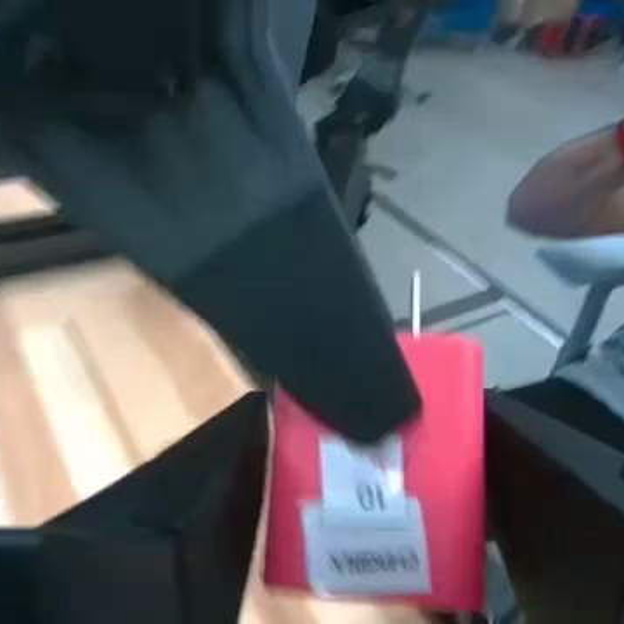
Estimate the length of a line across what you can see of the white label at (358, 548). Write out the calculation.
Actual size ≈ 1.8 cm
Edges: (305, 551), (425, 545)
Apparent size = √((425 - 305)² + (551 - 545)²) = 120 px
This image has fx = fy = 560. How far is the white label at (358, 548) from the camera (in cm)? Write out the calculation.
Distance from the camera = focal length × actual size / apparent size = 560 × 1.8 / 120 = 8.4 cm
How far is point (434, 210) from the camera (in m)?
2.720
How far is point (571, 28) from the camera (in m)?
5.031
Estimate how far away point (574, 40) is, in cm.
508.3
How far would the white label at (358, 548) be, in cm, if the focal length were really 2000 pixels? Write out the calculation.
Distance from the camera = focal length × actual size / apparent size = 2000 × 1.8 / 120 = 30.0 cm
